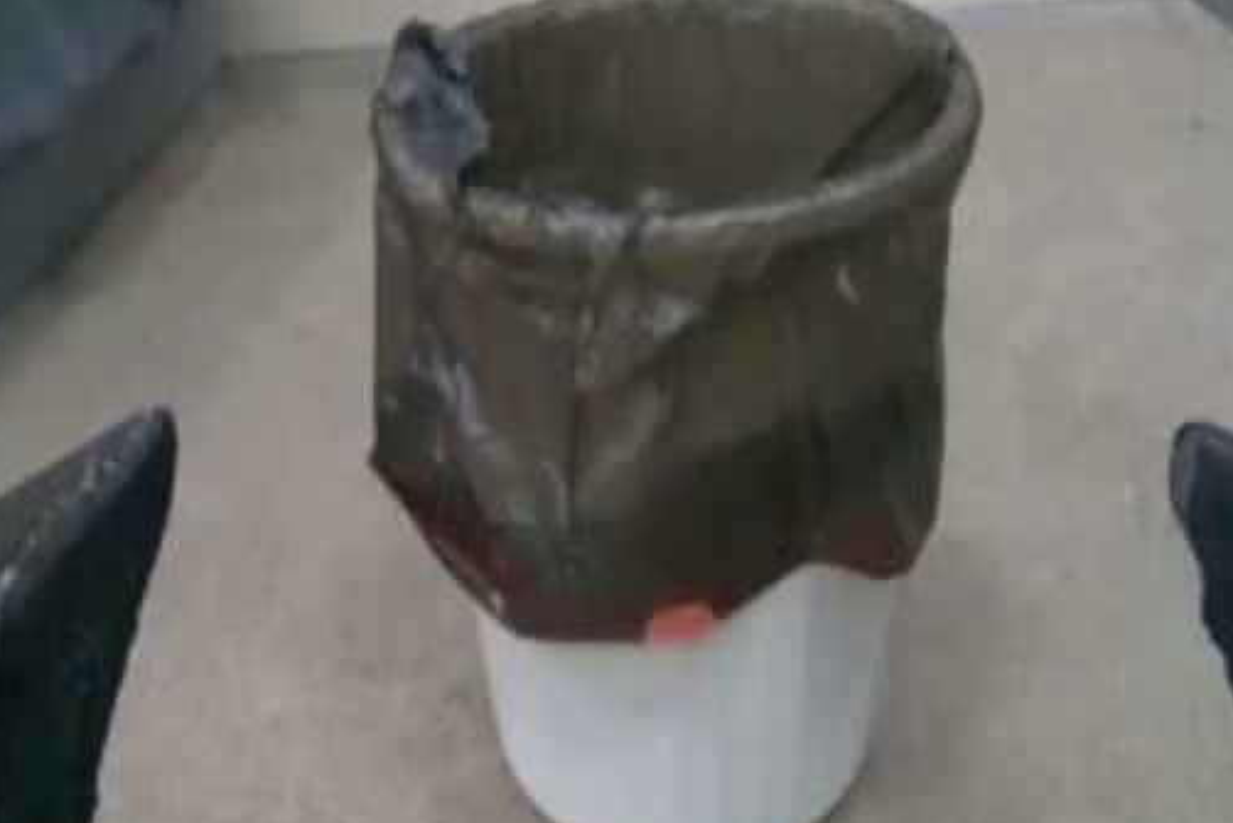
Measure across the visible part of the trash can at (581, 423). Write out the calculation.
Physical span ≈ 23.3 cm
Opposite edges: (377, 423), (941, 423)
Span in pixels = 941 − 377 = 564 px
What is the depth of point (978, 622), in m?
0.651
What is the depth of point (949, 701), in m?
0.607
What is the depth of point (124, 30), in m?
1.147
